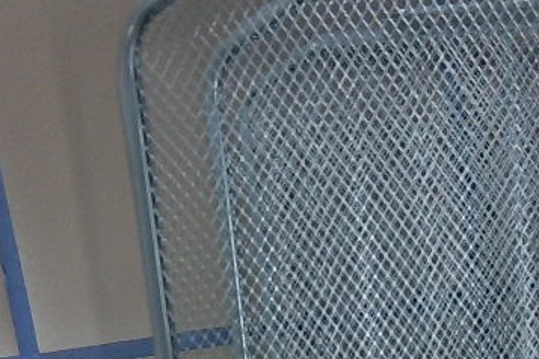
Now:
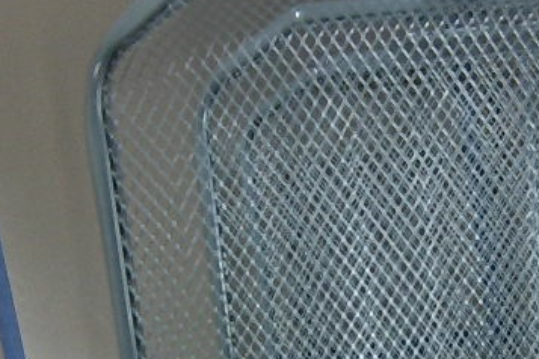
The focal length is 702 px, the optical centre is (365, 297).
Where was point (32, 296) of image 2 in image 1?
[39, 261]
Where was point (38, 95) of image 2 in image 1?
[45, 68]
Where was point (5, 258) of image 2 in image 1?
[13, 224]
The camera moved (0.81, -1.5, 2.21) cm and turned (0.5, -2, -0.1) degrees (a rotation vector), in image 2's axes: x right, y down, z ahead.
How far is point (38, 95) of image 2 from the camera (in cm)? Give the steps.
Match in image 1: (45, 68)
Lens distortion: small
Without the rotation = (45, 68) rotated by (-0.5, 2, 0.1) degrees = (75, 78)
Parallax in x = 75 - 38 = 37 px
Pixels from centre = 75 - 365 = -290 px
Depth = (focal length × move right - pixels from centre × move ahead) / parallax = (702 × 0.81 - (-290) × 2.21) / 37 = (568.62 - (-640.9)) / 37 = 1209.52 / 37 = 32.7 cm
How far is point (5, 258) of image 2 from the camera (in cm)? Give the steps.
Match in image 1: (13, 224)
Lens distortion: small
Without the rotation = (13, 224) rotated by (-0.5, 2, 0.1) degrees = (44, 231)
Parallax in x = 44 - 5 = 39 px
Pixels from centre = 44 - 365 = -321 px
Depth = (focal length × move right - pixels from centre × move ahead) / parallax = (702 × 0.81 - (-321) × 2.21) / 39 = (568.62 - (-709.41)) / 39 = 1278.03 / 39 = 32.8 cm
